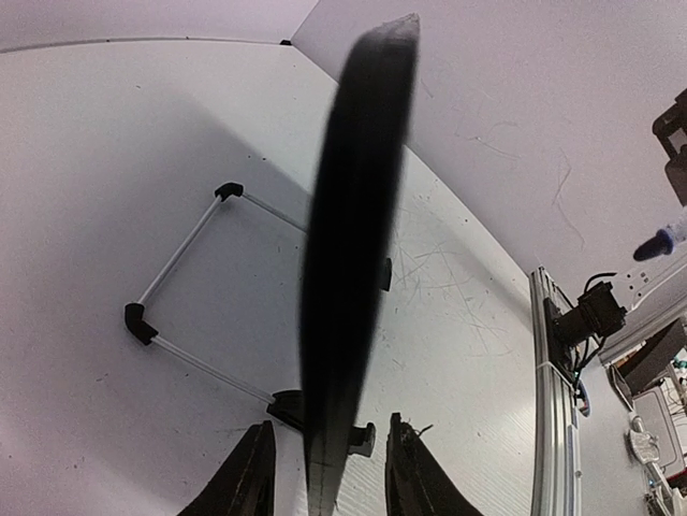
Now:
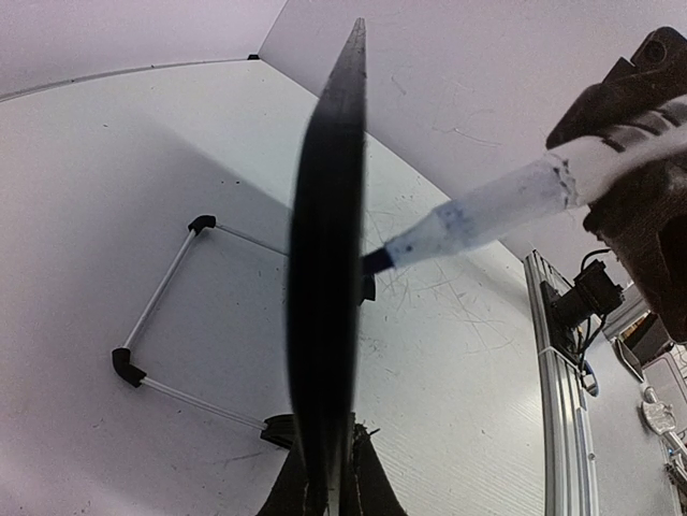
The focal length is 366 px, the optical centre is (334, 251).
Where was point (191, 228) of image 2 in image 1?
[218, 193]
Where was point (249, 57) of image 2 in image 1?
[282, 42]
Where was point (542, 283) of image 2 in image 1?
[545, 299]
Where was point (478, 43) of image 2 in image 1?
[509, 56]
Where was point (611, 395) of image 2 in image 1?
[601, 418]
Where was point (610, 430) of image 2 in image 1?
[597, 452]
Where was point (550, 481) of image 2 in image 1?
[537, 492]
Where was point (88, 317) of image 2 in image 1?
[104, 269]
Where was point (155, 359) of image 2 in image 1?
[168, 319]
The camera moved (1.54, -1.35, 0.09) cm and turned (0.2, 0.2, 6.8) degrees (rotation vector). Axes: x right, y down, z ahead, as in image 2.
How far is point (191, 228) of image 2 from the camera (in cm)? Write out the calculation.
Match in image 1: (218, 193)
Lens distortion: too large to triangulate
Depth ≈ 28.8 cm
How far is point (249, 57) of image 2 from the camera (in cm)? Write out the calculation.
Match in image 1: (282, 42)
Lens distortion: too large to triangulate
Depth ≈ 71.5 cm
